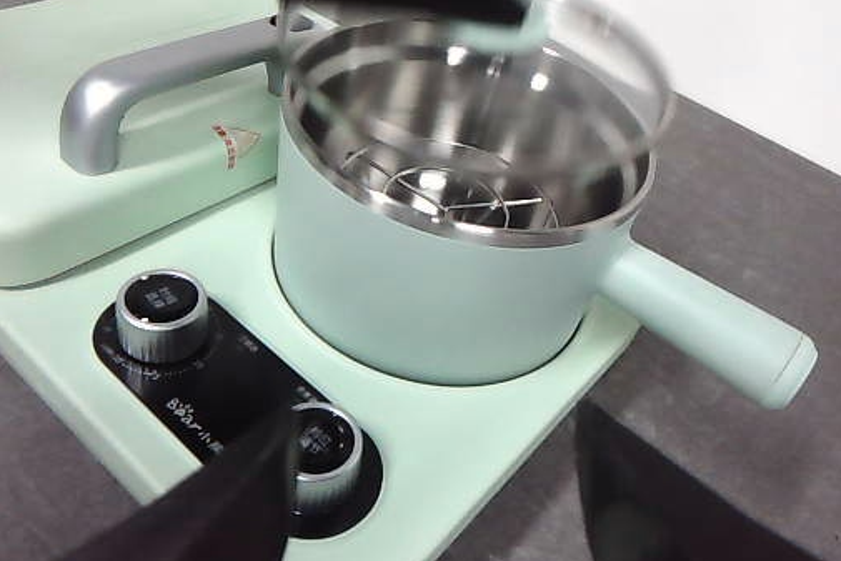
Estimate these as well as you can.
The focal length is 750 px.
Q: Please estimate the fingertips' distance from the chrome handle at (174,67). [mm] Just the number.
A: 244
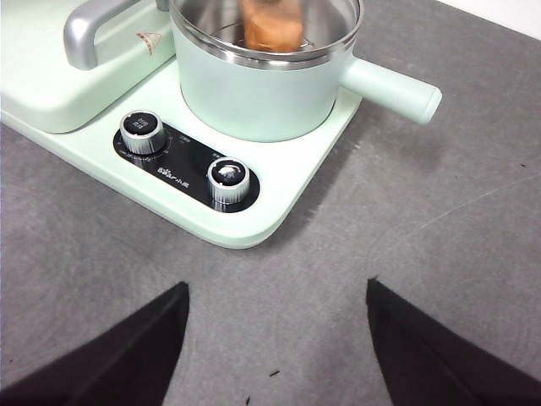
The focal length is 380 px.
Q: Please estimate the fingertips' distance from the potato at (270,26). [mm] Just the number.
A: 254
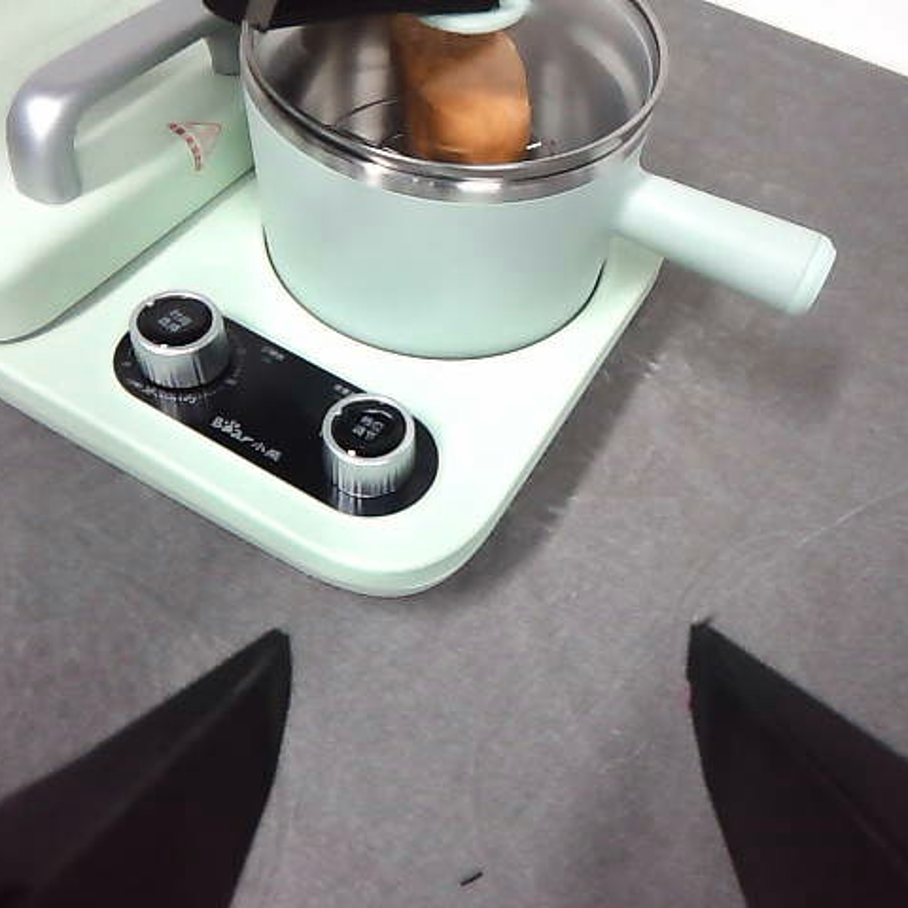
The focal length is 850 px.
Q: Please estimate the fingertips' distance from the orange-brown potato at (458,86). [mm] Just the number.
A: 257
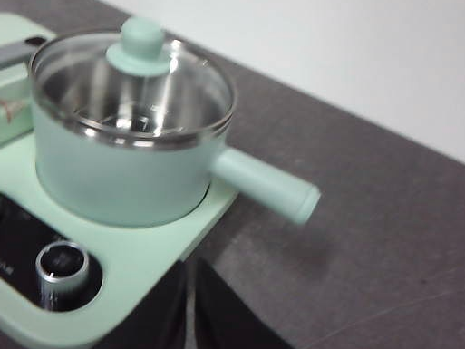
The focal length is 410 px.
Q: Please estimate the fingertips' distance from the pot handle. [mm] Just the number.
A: 185
